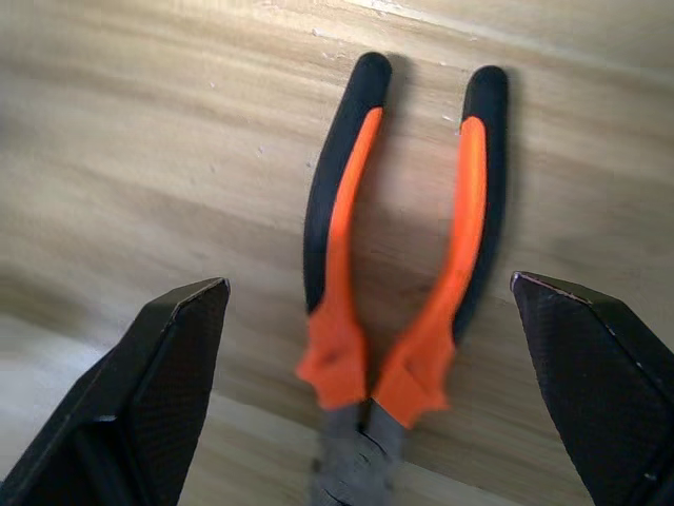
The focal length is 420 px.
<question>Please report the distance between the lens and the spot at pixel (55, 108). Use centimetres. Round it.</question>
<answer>About 15 cm.</answer>
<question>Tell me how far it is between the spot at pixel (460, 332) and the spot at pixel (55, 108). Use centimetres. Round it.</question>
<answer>About 16 cm.</answer>
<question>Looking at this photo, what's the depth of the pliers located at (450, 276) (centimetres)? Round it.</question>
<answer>About 11 cm.</answer>
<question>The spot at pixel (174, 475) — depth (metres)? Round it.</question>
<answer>About 0.07 m.</answer>
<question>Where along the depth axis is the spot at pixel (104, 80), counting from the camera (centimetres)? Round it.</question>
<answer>About 15 cm.</answer>
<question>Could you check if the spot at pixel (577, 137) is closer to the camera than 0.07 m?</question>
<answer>No.</answer>
